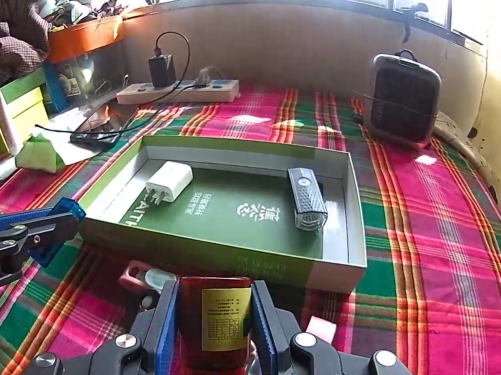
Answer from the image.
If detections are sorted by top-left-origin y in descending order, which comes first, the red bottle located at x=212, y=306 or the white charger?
the red bottle
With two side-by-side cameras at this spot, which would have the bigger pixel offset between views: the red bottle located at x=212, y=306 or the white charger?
the red bottle
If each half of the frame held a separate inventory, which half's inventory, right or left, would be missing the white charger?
right
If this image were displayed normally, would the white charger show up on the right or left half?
left
